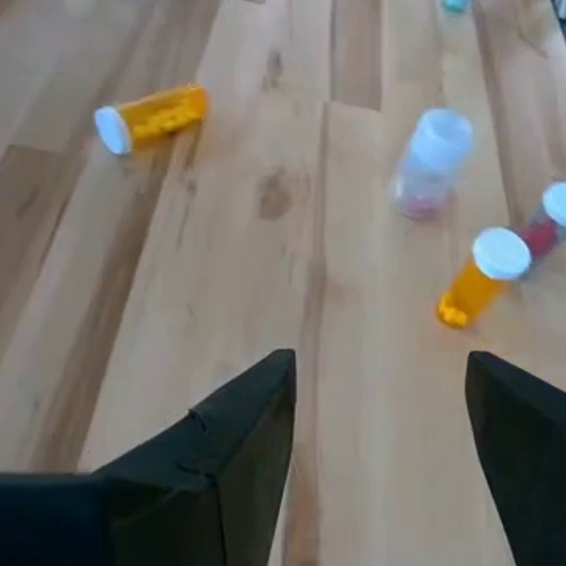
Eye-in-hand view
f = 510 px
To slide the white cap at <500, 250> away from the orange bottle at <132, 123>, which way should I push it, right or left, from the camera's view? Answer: right
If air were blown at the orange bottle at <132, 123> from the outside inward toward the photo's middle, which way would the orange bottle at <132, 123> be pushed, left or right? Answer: right
